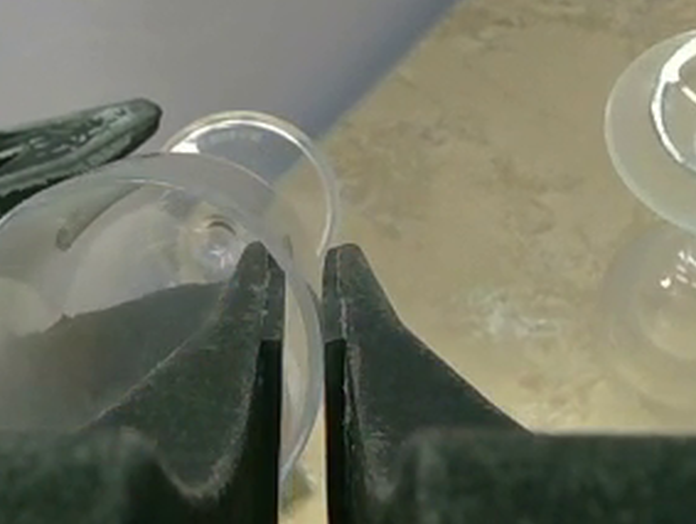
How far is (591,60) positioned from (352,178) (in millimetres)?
212

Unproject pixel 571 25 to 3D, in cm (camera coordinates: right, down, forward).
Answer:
(18.6, -19.6, 79.4)

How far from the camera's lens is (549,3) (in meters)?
0.815

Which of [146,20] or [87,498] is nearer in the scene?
[87,498]

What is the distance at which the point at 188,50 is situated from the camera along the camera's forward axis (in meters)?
0.718

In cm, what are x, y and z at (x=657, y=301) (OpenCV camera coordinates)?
(19.7, 2.4, 62.6)

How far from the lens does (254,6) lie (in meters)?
0.745

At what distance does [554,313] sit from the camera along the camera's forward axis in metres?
0.643

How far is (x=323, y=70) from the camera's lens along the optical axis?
83.1 cm

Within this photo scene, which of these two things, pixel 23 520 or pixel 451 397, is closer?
pixel 23 520

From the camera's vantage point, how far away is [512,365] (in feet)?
2.066

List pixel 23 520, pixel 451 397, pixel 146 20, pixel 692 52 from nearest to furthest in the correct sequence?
1. pixel 23 520
2. pixel 451 397
3. pixel 692 52
4. pixel 146 20

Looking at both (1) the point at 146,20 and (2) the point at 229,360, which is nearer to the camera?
(2) the point at 229,360

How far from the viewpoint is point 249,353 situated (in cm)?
10.1

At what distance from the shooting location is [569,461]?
0.117 feet

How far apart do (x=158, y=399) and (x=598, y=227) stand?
24.09 inches

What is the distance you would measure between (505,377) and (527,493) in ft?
1.978

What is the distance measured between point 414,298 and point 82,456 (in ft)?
2.127

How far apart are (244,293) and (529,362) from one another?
0.525 meters

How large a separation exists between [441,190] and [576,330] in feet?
0.520

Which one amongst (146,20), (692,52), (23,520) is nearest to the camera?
(23,520)

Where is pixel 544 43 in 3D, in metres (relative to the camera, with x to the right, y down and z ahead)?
(0.162, -0.181, 0.790)

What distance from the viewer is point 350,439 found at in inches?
3.23
